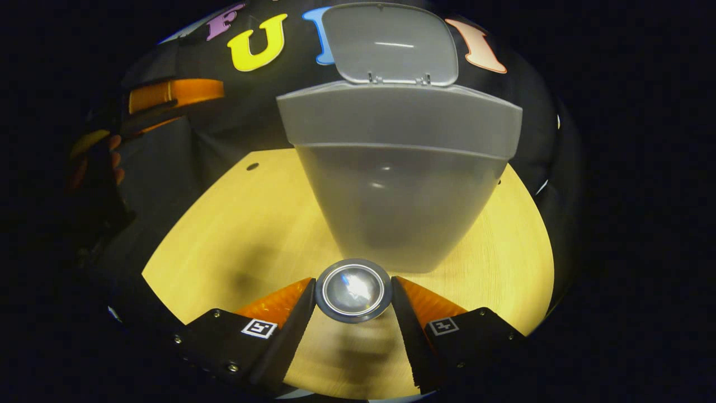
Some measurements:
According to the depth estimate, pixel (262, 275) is 27.2 centimetres from the camera.
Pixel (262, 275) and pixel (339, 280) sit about 22.3 centimetres from each other.
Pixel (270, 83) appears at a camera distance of 41.1 centimetres.
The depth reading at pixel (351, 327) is 20.3 centimetres.
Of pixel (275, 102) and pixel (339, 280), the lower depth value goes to pixel (339, 280).
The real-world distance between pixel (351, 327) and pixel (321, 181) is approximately 23.2 centimetres.
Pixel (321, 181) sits 14.0 centimetres from the camera.
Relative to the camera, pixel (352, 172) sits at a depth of 12.3 centimetres.
